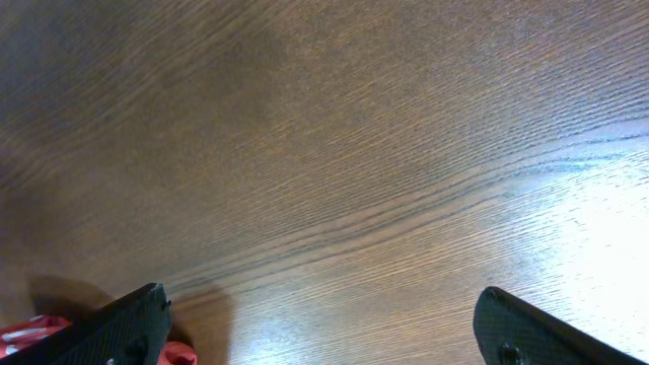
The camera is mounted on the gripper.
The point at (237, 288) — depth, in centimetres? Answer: 28.5
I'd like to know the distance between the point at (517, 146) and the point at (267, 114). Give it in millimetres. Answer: 165
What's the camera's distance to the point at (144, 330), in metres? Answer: 0.083
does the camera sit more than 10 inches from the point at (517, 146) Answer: no
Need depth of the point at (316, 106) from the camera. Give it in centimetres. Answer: 22.4
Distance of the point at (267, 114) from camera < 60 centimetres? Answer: yes
